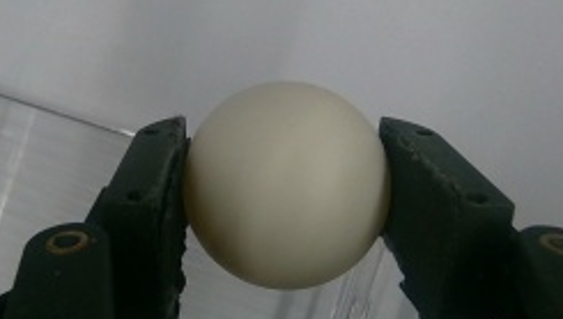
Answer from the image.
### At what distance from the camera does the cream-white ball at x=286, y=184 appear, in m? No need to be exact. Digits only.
0.07

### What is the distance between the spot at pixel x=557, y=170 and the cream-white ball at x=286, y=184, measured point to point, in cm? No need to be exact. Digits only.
24

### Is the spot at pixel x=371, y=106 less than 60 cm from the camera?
yes

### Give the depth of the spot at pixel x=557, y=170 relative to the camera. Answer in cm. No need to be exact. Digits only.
26

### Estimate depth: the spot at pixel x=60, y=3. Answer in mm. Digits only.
290

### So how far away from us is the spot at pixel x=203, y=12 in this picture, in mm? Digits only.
280

